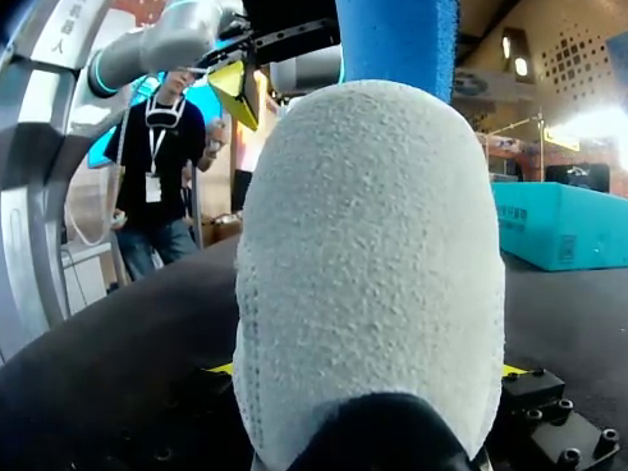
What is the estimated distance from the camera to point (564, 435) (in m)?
0.029

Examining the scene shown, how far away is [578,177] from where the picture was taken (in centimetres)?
333.2

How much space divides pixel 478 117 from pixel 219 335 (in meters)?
6.750

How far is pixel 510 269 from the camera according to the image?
32.4 centimetres

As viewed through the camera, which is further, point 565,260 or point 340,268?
point 565,260

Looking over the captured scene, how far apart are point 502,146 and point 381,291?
21.299 ft

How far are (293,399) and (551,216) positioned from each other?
43.8cm

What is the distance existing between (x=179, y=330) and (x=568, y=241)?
521 millimetres

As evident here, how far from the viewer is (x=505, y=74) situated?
408.3cm

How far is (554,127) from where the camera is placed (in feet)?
11.684

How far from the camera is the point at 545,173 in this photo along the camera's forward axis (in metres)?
3.966

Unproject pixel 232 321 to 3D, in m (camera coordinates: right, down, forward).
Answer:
(-0.077, 0.076, 0.229)

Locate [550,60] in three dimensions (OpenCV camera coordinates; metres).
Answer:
(4.686, -4.052, 3.134)

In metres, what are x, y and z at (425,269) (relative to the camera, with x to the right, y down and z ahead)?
(0.021, 0.006, 0.047)

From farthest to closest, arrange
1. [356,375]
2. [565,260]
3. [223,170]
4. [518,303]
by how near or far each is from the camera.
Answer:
[223,170], [565,260], [518,303], [356,375]

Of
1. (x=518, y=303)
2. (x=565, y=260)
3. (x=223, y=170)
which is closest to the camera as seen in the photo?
(x=518, y=303)

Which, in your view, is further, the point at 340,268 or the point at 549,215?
the point at 549,215

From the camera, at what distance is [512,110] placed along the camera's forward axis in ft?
14.087

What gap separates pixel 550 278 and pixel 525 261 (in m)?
0.090

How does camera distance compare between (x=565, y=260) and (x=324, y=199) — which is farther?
(x=565, y=260)

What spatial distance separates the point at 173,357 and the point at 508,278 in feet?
1.274

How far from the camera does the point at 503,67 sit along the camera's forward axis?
403.0 centimetres

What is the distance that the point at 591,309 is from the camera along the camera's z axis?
0.531 feet
